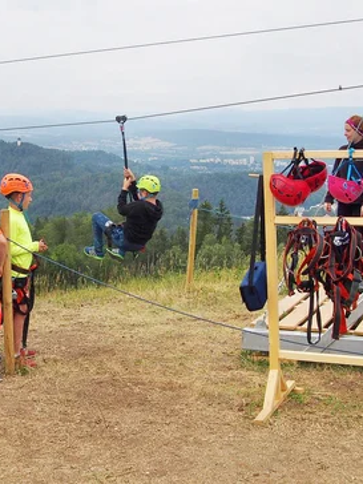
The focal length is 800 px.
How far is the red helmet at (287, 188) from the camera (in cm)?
596.1
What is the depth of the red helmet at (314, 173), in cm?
601.2
